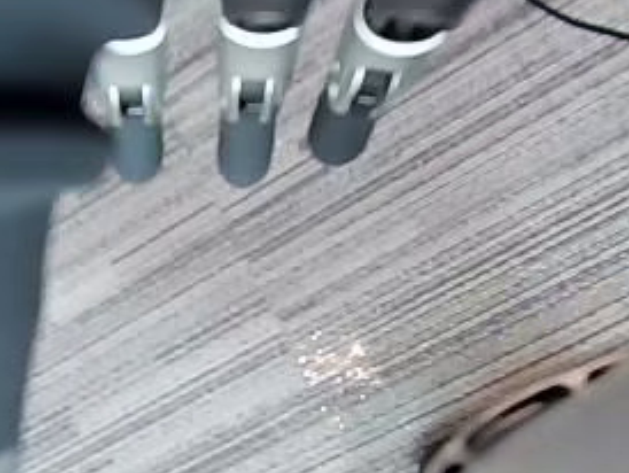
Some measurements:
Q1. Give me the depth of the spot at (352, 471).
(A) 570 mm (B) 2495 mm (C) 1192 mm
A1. A

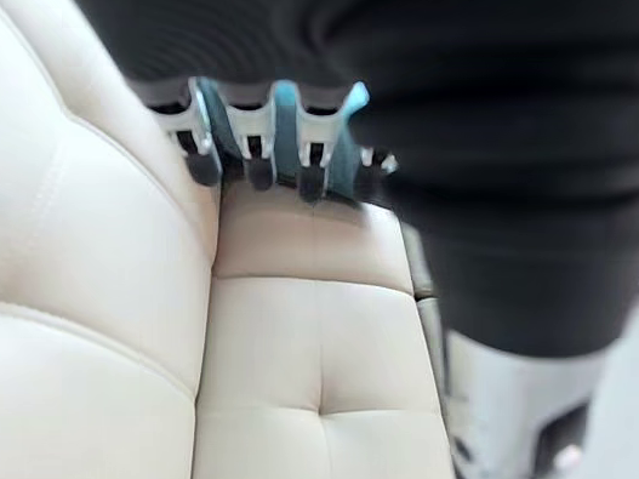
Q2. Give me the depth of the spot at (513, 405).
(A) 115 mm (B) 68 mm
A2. B

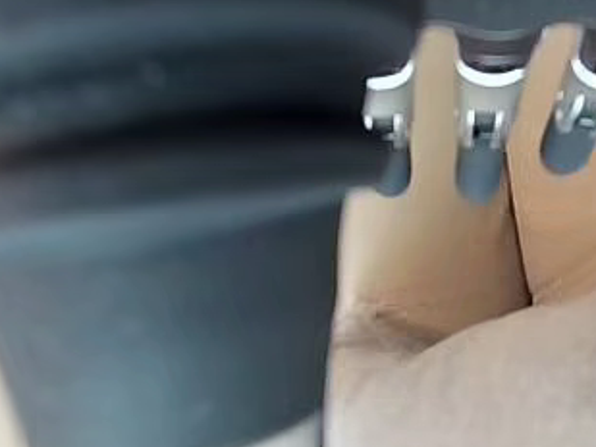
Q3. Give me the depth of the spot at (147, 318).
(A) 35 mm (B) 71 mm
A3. B

